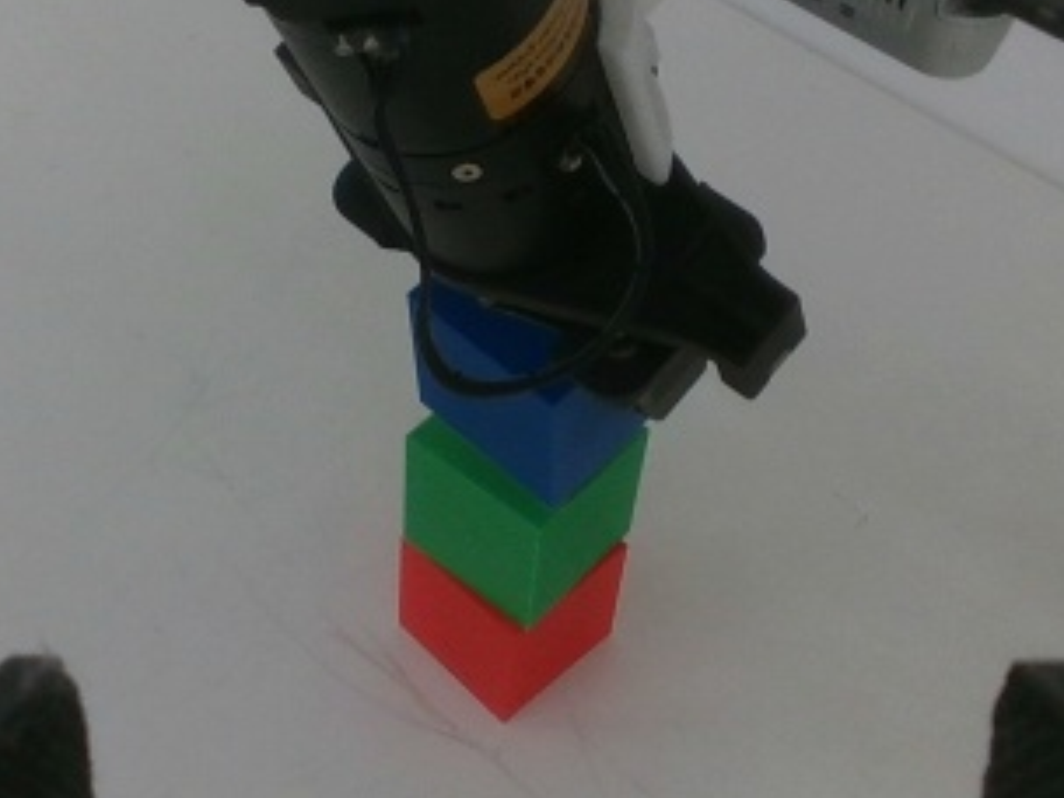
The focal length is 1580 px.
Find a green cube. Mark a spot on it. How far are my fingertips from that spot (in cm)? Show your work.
Where the fingertips would meet: at (551, 764), depth ≈ 11.9 cm
Green cube: at (519, 547), depth ≈ 43.7 cm
Forward = object depth − fingertip depth = 43.7 − 11.9 = 31.8 cm
Right of the fingertips ≈ 0.9 cm
Down from the fingertips ≈ 2.5 cm
Straight-line distance = √(forward² + right² + down²) = √(31.8² + 0.9² + 2.5²) = 31.9 cm
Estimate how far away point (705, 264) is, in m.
0.327
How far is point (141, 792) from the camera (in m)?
0.482
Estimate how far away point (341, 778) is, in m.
0.487
